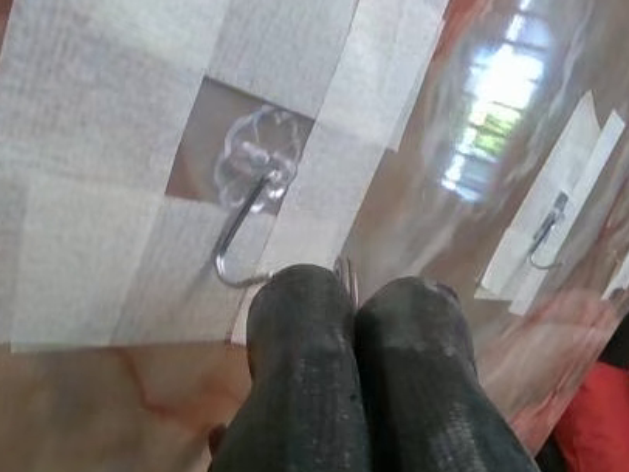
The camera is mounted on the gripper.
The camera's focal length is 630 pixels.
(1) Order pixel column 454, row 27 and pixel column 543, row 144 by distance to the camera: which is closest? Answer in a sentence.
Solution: When pixel column 454, row 27 and pixel column 543, row 144 are compared by distance to the camera, the closer is pixel column 454, row 27.
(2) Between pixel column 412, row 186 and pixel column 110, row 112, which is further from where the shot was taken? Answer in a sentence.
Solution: Seen from the camera, of pixel column 110, row 112 and pixel column 412, row 186 the further one is pixel column 412, row 186.
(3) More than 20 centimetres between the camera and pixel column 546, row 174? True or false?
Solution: true
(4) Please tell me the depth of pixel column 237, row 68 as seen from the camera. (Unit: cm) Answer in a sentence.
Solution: Pixel column 237, row 68 has a depth from the camera of 12.0 centimetres.
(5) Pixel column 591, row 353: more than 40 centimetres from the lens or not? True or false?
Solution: true
